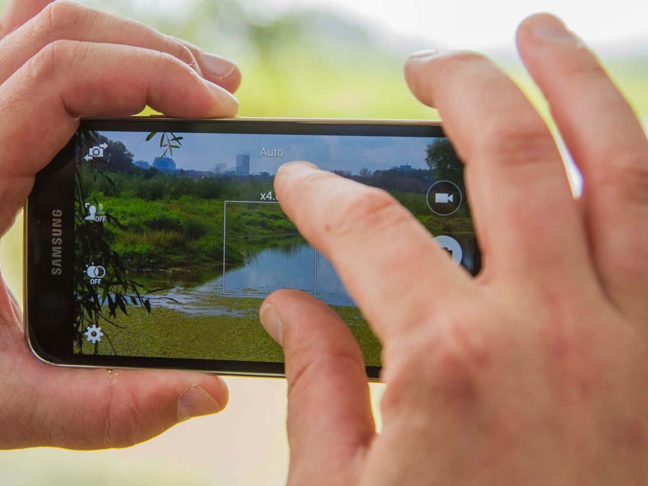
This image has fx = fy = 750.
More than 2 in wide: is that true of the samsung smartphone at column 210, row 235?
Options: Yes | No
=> Yes
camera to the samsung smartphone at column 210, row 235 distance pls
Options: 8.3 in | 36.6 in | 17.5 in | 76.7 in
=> 8.3 in
